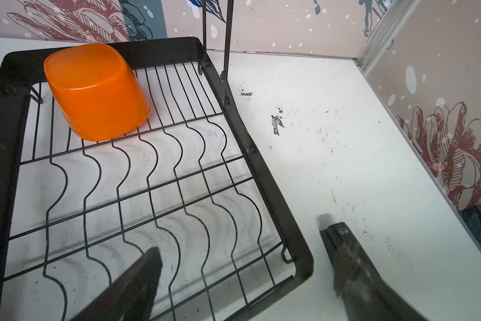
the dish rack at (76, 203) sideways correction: left 211 mm
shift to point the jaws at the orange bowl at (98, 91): left 179 mm, then up 37 mm
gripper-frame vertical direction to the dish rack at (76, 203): down
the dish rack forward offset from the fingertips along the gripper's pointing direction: 125 mm
